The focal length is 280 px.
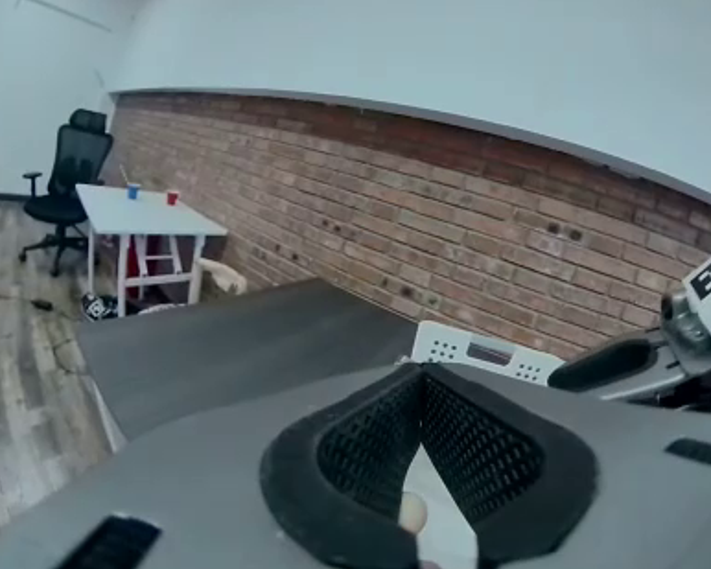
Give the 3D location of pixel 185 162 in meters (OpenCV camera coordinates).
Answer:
(-1.121, -0.715, 1.602)

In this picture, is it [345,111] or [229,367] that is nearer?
[229,367]

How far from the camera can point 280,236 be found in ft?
4.015

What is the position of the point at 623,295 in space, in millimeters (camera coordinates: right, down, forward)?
(786, 74, 607)

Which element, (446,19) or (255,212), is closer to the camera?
(446,19)

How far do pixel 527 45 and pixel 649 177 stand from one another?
0.525 metres

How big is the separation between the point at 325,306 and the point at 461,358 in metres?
0.550

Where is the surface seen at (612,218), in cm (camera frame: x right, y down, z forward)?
(74.6, -16.6, 58.4)

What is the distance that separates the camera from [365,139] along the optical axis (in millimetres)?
948

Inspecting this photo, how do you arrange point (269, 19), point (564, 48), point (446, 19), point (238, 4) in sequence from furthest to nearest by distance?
point (238, 4) > point (269, 19) > point (446, 19) > point (564, 48)

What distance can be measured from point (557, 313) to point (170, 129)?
2.496 m

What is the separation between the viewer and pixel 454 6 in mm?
568

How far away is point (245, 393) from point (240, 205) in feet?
3.551

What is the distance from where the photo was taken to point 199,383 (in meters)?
0.490

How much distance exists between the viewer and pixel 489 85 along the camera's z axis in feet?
1.913

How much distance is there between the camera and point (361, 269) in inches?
40.94

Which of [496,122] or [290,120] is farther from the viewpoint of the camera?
[290,120]

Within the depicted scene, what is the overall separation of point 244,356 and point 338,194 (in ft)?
2.255

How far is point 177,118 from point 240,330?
1.844 m

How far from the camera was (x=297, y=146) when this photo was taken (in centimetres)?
111.5

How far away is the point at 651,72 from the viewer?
1.092 feet

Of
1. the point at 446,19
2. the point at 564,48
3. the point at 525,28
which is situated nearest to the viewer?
the point at 564,48

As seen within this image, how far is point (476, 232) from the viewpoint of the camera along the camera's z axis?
31.85 inches
